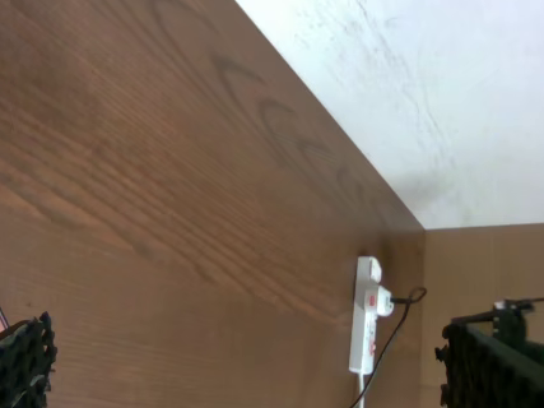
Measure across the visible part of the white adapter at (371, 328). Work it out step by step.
Actual size ≈ 20.4 cm
Edges: (368, 373), (376, 259)
Size in the image = √((376 − 368)² + (373 − 259)²) = 114 px
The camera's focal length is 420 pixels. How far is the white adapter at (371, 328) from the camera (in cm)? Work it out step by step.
Depth = focal length × actual size ÷ size in the image = 420 × 20.4 ÷ 114 = 75.2 cm
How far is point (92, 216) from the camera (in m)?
0.350
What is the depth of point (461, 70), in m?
0.595
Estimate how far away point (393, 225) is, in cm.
97.0
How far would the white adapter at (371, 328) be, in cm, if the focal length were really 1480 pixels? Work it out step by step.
Depth = focal length × actual size ÷ size in the image = 1480 × 20.4 ÷ 114 = 264.8 cm
